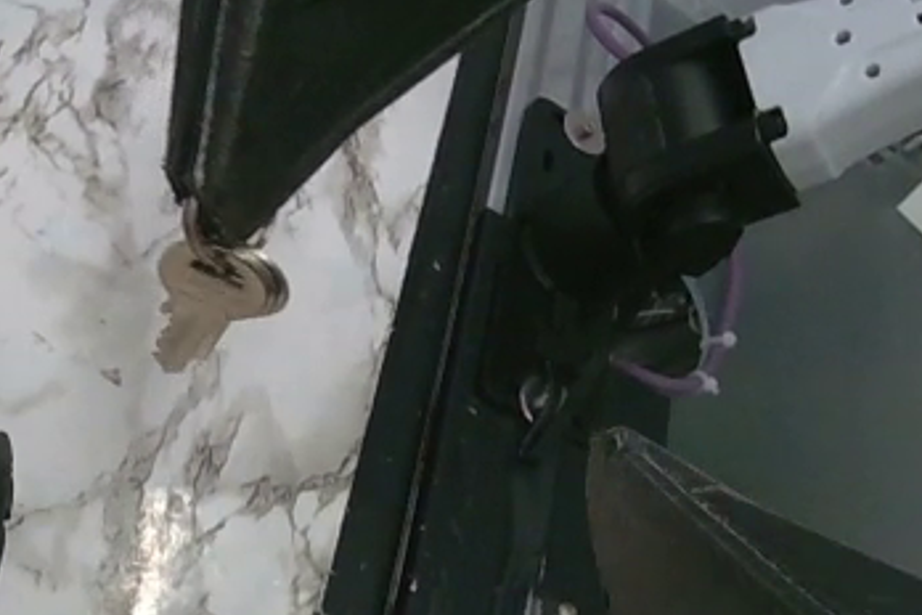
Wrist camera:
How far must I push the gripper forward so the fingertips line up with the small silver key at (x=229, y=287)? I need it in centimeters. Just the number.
3.2
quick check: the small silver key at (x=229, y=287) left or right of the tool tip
left
